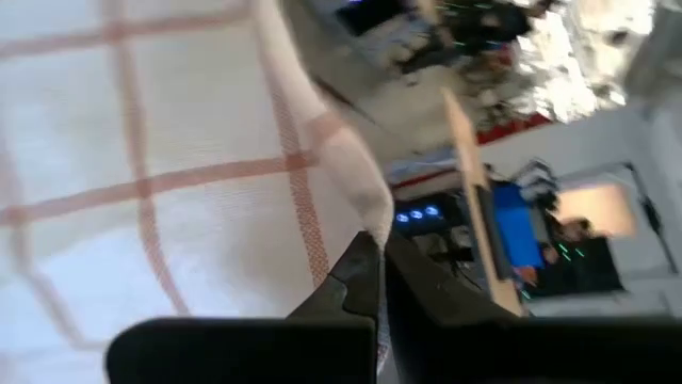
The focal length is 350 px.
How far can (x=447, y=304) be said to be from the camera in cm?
6.2

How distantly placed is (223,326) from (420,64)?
4189mm

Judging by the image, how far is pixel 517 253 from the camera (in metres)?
2.309

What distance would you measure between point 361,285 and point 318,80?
8.014 ft

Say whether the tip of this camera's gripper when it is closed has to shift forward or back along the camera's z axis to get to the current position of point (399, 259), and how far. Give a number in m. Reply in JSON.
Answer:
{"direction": "back", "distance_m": 0.026}

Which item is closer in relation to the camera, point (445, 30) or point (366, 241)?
point (366, 241)

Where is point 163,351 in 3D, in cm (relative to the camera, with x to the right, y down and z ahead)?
(-1.8, 1.6, 3.5)

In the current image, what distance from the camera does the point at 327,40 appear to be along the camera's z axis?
267.9 centimetres

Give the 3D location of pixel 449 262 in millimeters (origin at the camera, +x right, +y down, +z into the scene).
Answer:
(1037, 662, 3314)

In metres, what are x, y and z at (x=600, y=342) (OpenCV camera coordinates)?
(0.026, 0.015, 0.035)

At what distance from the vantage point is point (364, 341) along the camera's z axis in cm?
3.5

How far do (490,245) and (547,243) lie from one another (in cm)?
116.0

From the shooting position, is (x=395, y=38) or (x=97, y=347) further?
(x=395, y=38)

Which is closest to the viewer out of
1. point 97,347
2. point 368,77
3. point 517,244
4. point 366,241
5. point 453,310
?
point 453,310

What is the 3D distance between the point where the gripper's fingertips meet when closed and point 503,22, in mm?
3958

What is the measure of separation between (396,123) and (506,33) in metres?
1.383

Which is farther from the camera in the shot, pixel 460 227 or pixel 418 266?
pixel 460 227

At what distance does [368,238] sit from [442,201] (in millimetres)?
2655

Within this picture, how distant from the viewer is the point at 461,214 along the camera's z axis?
2584 mm

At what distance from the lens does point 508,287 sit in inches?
81.94

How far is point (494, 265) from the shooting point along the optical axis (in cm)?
189.9

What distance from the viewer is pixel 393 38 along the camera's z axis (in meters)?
3.322

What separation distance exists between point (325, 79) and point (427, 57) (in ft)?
5.966

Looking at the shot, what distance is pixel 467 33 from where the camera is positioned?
11.126 ft

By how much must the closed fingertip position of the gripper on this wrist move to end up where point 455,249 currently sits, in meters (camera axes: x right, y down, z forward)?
(1.091, 0.513, 3.216)

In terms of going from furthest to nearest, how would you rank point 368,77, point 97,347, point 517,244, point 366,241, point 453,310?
point 368,77 > point 517,244 > point 97,347 > point 366,241 > point 453,310

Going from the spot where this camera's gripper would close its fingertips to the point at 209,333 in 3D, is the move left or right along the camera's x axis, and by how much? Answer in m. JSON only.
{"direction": "left", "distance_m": 0.024}
